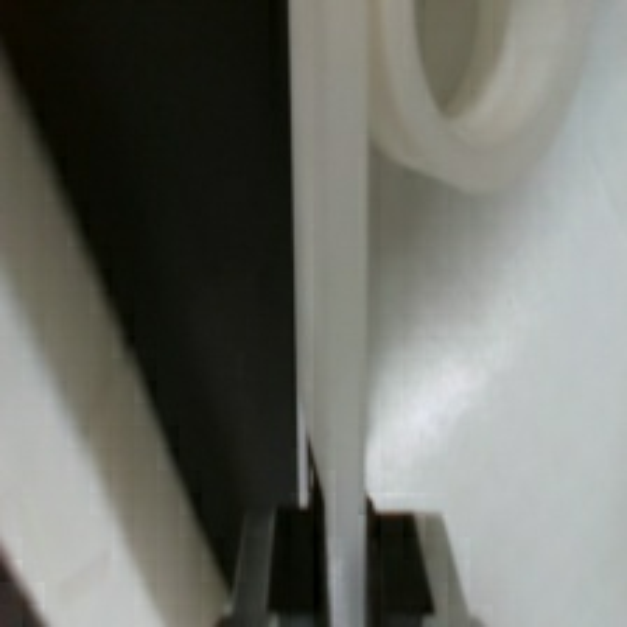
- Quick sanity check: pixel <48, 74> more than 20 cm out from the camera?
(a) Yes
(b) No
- b
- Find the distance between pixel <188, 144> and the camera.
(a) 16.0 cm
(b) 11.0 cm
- b
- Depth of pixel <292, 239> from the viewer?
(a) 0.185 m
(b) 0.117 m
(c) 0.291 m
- b
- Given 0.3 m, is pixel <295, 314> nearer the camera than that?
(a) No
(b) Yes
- b
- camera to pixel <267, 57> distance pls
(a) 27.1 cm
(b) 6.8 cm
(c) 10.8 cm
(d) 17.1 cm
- c
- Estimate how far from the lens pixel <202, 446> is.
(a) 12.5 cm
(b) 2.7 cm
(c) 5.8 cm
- a
